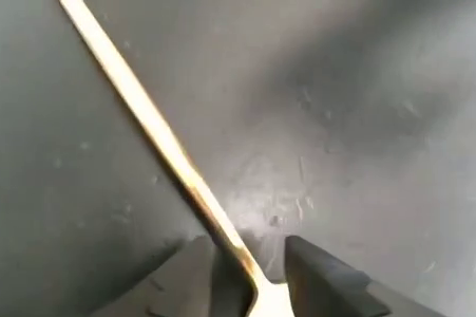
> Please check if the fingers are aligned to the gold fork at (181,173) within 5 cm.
yes
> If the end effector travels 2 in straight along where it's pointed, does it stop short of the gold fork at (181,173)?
no
